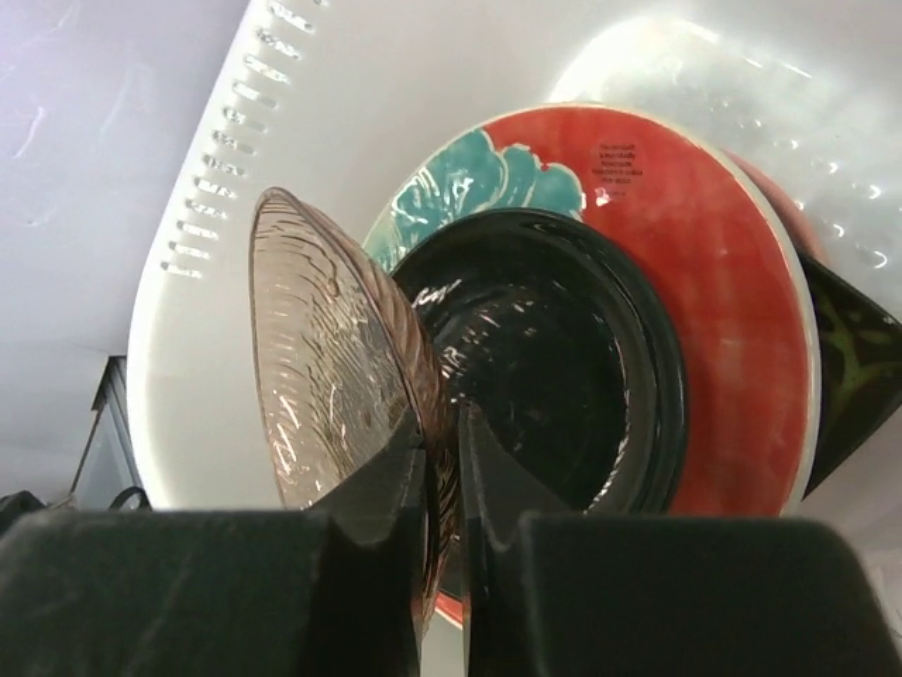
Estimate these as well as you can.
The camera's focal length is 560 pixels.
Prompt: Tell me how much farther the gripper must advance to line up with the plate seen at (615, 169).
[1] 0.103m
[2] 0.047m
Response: 1

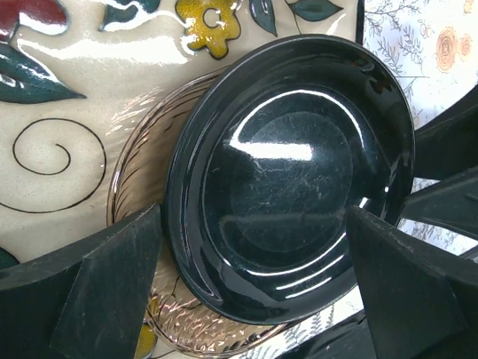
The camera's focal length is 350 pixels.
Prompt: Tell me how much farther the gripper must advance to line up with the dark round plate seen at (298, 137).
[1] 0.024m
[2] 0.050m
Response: 2

